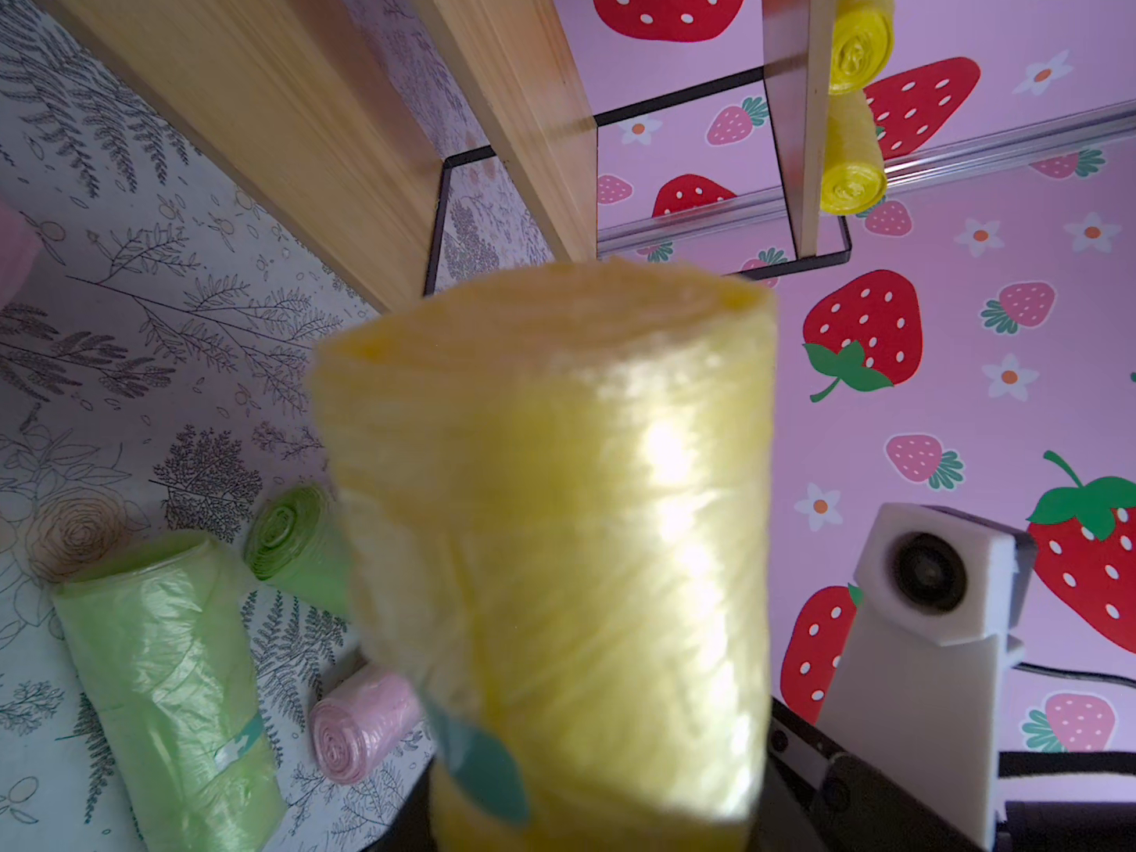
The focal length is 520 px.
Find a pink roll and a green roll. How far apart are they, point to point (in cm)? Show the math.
Pink roll: pixel (367, 713), depth: about 31.8 cm
Green roll: pixel (148, 612), depth: about 21.0 cm
Gap in the image plane: about 10.5 cm
Depth gap = 31.8 - 21.0 = 10.8 cm
Total distance = sqrt(gap in the image plane^2 + depth gap^2) = sqrt(10.5^2 + 10.8^2) = 15.1 cm
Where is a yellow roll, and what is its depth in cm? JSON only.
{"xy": [851, 156], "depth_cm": 33.8}
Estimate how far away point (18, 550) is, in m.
0.206
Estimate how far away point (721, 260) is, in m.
0.860
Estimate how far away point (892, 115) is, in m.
0.725
